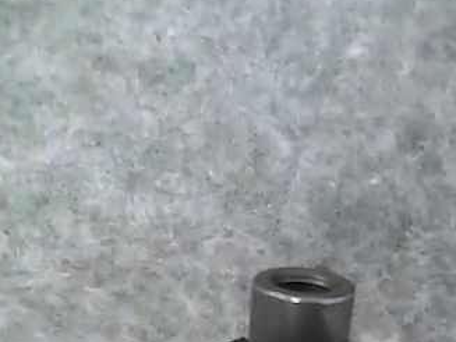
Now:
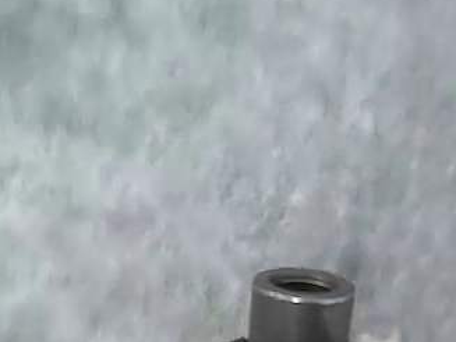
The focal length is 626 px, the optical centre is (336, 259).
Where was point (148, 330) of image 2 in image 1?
[187, 190]
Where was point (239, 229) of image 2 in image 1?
[286, 78]
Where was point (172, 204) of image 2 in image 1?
[210, 47]
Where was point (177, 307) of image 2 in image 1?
[218, 166]
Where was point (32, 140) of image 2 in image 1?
out of view
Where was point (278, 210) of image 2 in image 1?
[330, 56]
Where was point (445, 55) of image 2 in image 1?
out of view
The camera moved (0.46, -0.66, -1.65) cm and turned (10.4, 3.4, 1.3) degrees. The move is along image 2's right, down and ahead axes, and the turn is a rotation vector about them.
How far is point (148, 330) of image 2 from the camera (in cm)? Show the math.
Same point in image 1: (187, 190)
Lens distortion: small
With the camera's turn undone = (187, 190) rotated by (-10.4, -3.4, -1.3) degrees = (147, 308)
Shift in y = 308 - 330 = -22 px
Pixels from centre = 308 - 259 = 49 px
Depth = (focal length * move down - pixels from centre * move ahead) / shift = (626 * (-0.66) - 49 * (-1.65)) / (-22) = (-413.16 - (-80.85)) / (-22) = -332.31 / (-22) = 15.1 cm
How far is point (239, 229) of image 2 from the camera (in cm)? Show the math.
Same point in image 1: (286, 78)
Lens distortion: small
With the camera's turn undone = (286, 78) rotated by (-10.4, -3.4, -1.3) degrees = (248, 197)
Shift in y = 197 - 229 = -32 px
Pixels from centre = 197 - 259 = -62 px
Depth = (focal length * move down - pixels from centre * move ahead) / shift = (626 * (-0.66) - (-62) * (-1.65)) / (-32) = (-413.16 - 102.3) / (-32) = -515.46 / (-32) = 16.1 cm
